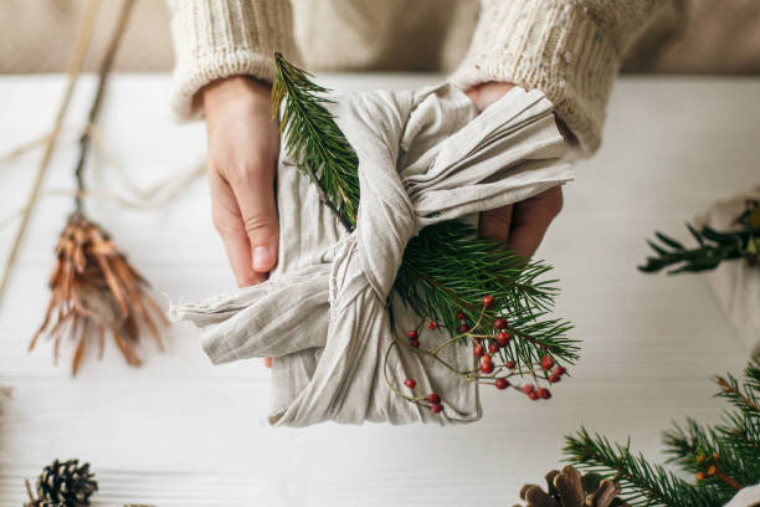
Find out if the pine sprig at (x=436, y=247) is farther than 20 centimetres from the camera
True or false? True.
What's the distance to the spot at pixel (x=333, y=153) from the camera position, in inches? About 20 inches.
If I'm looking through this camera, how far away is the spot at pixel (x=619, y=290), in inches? About 29 inches.
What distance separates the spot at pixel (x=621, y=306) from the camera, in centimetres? About 72 centimetres.
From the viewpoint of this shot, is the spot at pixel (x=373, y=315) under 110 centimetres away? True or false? True.
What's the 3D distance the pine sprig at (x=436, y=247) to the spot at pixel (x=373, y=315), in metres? About 0.06 metres.
